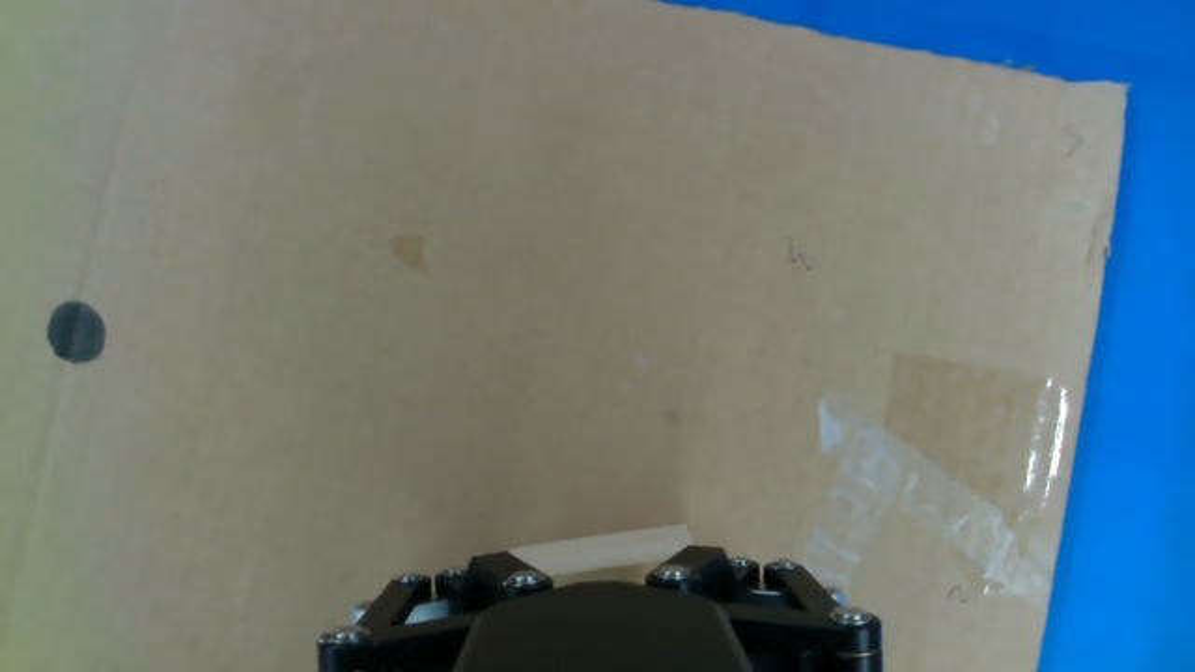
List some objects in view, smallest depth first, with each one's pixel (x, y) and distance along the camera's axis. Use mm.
clear tape: [878, 473], 292 mm
brown cardboard sheet: [307, 305], 303 mm

